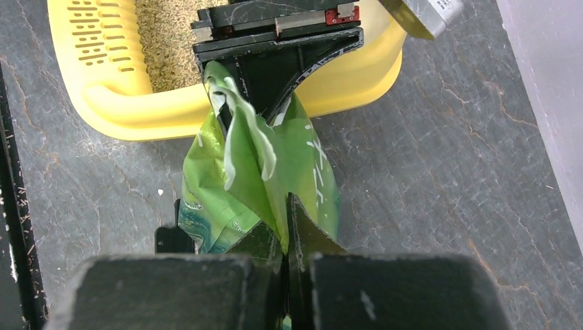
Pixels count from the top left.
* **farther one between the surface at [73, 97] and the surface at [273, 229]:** surface at [73, 97]
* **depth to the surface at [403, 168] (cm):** 41
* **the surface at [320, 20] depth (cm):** 17
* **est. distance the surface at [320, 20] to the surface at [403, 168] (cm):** 29
